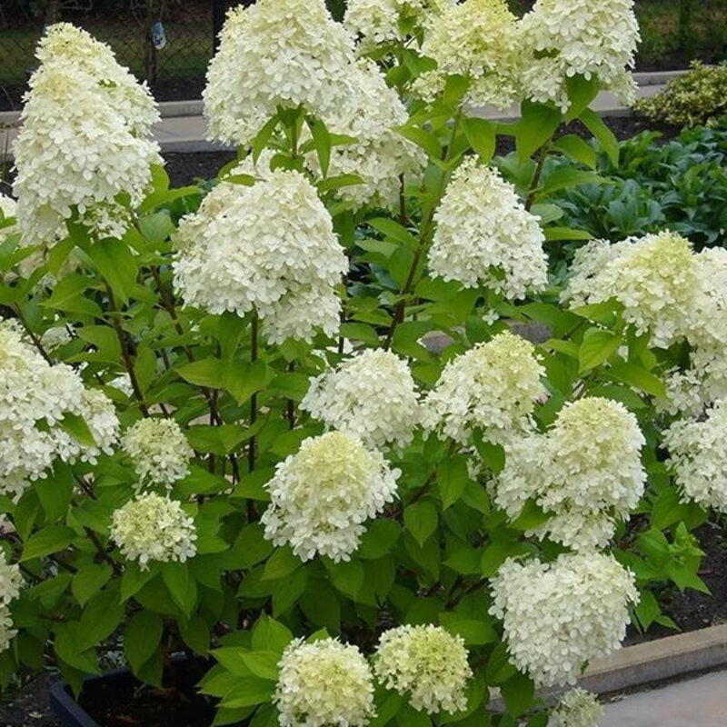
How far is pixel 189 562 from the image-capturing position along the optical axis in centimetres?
306

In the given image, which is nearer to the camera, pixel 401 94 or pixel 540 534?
pixel 540 534

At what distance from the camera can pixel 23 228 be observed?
2.95 m

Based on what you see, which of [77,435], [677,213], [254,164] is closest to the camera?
[77,435]

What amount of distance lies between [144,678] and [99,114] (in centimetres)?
135

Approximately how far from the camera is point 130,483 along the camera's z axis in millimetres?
3080

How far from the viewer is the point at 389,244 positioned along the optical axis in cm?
356

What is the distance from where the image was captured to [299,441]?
10.0ft

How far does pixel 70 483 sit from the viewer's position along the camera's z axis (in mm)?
2807

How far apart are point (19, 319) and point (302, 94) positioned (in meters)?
1.21

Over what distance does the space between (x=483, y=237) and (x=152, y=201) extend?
75 cm

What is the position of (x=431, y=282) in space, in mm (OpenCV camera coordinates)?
(153, -184, 3309)

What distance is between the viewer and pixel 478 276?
10.1 feet

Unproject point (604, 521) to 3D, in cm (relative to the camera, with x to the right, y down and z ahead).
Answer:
(46, 30, 276)

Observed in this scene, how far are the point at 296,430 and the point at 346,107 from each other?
70cm

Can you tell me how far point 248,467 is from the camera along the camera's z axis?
132 inches

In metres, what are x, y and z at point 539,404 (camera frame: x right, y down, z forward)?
(0.41, 0.10, 3.37)

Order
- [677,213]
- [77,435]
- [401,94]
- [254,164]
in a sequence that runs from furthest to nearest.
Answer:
[677,213], [401,94], [254,164], [77,435]

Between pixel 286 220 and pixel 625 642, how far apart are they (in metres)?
2.59

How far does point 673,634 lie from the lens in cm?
484

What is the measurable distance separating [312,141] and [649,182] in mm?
5362

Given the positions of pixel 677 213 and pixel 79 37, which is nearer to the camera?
pixel 79 37
